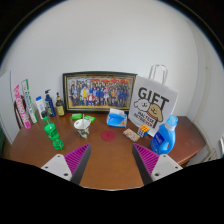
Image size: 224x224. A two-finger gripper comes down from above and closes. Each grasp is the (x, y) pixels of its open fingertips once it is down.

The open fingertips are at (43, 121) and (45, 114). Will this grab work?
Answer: Yes

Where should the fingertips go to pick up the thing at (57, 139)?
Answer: [[41, 121], [50, 115]]

